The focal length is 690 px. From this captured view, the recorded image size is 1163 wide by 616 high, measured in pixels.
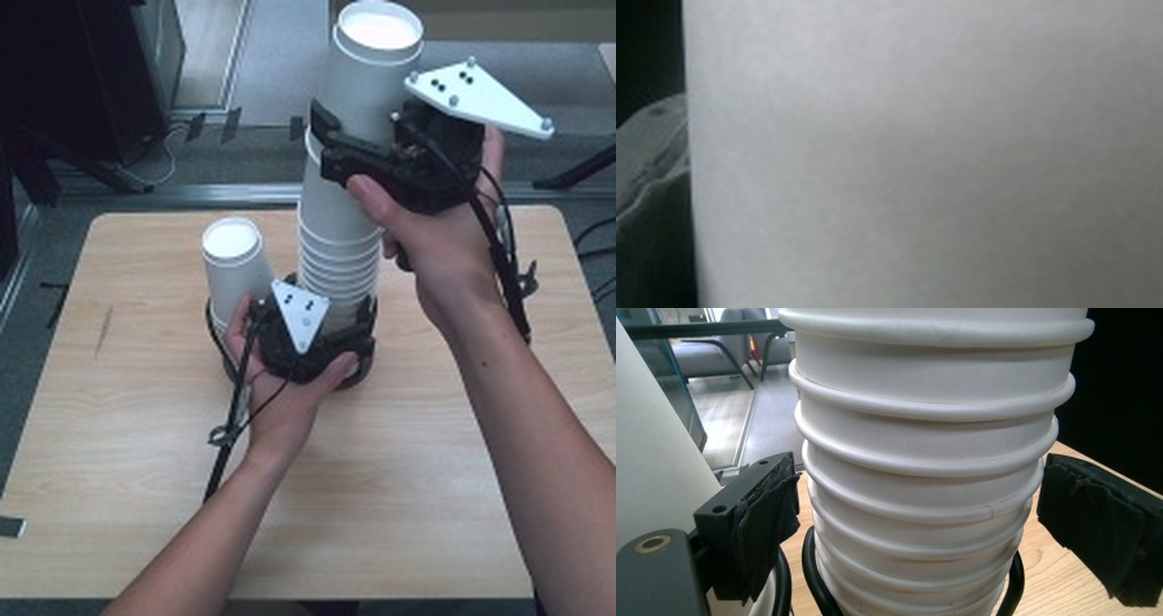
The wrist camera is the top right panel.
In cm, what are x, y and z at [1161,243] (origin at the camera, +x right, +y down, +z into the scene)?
(2.1, 0.7, 5.2)

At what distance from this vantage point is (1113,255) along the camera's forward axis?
0.052m

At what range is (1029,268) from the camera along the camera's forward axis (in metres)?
0.053

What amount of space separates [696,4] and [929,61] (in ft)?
0.081

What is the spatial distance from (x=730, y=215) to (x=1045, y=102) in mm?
31

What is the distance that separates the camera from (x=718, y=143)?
0.206 ft

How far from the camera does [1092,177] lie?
0.050 meters

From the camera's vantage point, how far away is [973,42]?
0.156ft

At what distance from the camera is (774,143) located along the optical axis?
57mm

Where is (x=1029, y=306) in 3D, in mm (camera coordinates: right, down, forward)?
(11, 12, 54)

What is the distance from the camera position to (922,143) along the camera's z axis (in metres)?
0.051

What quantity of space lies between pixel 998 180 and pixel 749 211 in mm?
23

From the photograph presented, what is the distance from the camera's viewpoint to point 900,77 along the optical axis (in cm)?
5.0

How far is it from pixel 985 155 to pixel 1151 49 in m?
0.014

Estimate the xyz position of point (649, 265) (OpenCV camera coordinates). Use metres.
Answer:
(-0.025, 0.011, 0.075)

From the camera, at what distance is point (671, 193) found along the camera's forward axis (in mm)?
77

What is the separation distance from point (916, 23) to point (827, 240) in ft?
0.065
